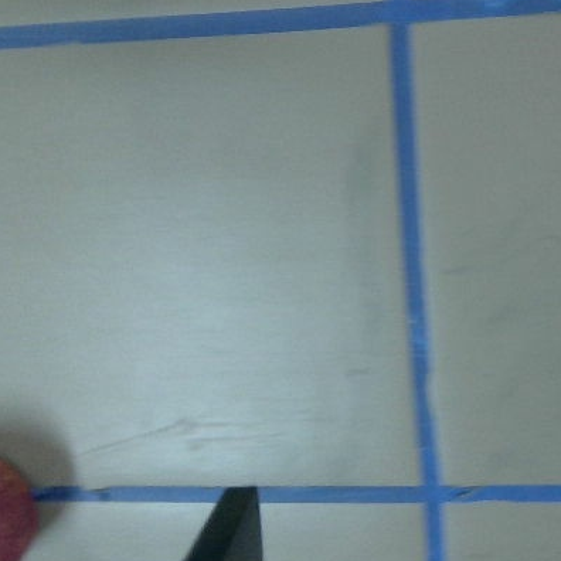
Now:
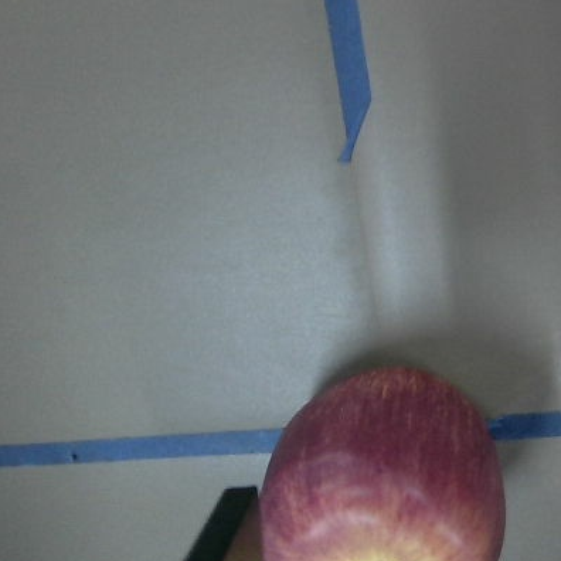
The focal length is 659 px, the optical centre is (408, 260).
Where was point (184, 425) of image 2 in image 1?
out of view
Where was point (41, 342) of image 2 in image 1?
out of view
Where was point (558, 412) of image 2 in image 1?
[80, 487]
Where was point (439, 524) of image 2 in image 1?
out of view
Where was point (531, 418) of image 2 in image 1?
[64, 489]
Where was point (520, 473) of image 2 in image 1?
[61, 523]
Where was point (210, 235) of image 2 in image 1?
out of view
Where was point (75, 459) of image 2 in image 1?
out of view
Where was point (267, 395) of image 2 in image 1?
out of view
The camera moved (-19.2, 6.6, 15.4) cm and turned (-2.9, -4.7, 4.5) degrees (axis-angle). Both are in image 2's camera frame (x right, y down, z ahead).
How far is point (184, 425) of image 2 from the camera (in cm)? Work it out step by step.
In image 1: out of view, so can't triangulate
Depth by eye ≈ 24.9 cm
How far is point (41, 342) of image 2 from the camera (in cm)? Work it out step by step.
In image 1: out of view, so can't triangulate
Depth by eye ≈ 24.8 cm
